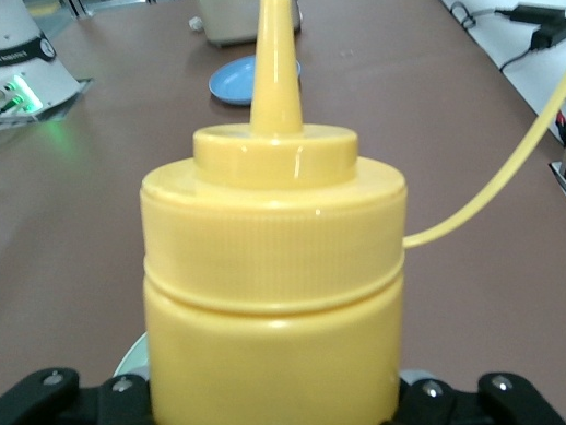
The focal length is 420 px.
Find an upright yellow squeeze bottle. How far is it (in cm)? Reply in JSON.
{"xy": [274, 285], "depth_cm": 7.8}
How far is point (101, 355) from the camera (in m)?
0.476
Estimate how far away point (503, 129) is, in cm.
68.6
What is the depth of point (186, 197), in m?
0.078
